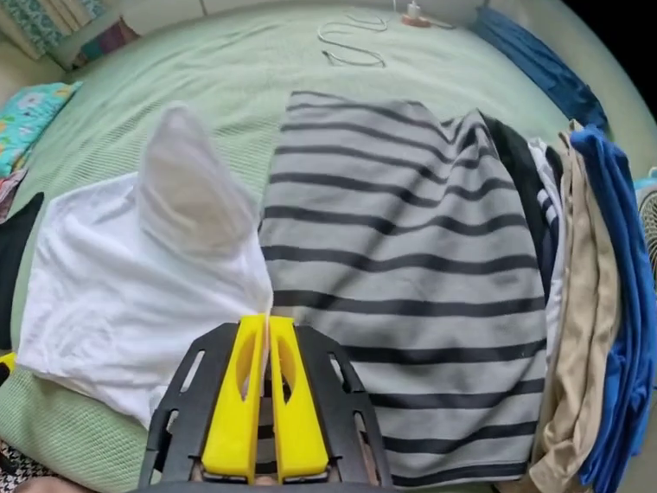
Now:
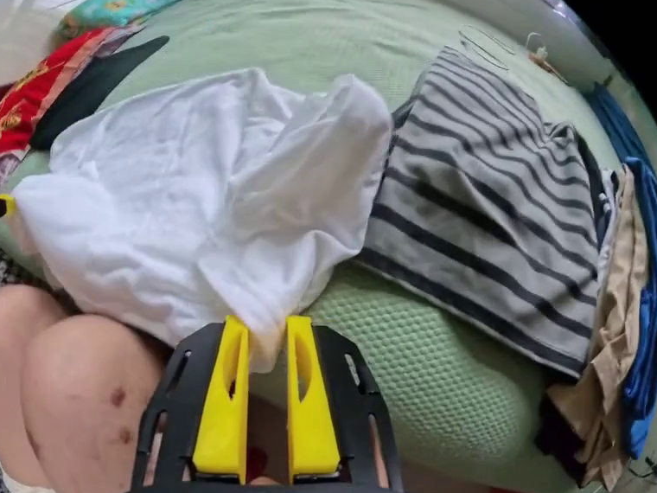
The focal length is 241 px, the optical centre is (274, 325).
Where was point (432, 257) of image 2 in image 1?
hidden
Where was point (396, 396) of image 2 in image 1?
out of view
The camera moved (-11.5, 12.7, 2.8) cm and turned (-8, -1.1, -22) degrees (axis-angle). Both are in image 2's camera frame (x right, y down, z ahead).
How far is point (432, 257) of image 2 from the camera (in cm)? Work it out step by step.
Same point in image 1: hidden, so can't triangulate
Depth ≈ 15.7 cm
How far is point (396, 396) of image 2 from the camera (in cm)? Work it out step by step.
Same point in image 1: out of view, so can't triangulate
Depth ≈ 17.3 cm
